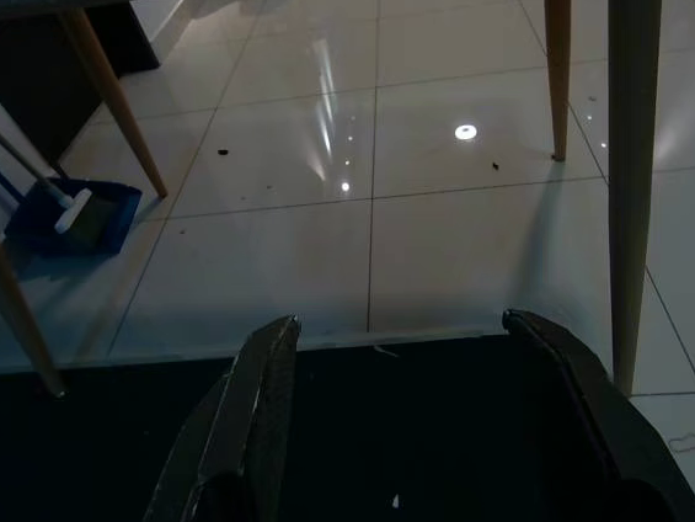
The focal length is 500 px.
Operator: how far between the spot at (566, 63) and the spot at (140, 282)
I need it in centimeters. Just the number.
Robot: 104
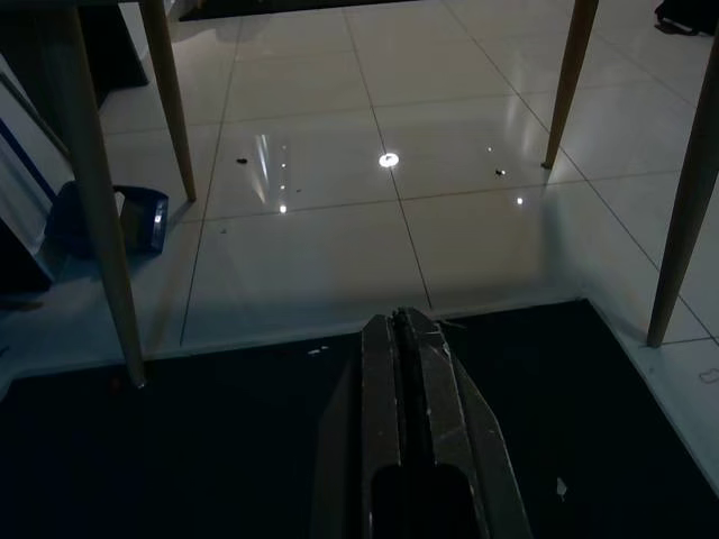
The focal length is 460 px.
Operator: how far between the spot at (440, 268) and the spot at (10, 164)
I need it in centimeters. Just the number.
Robot: 101
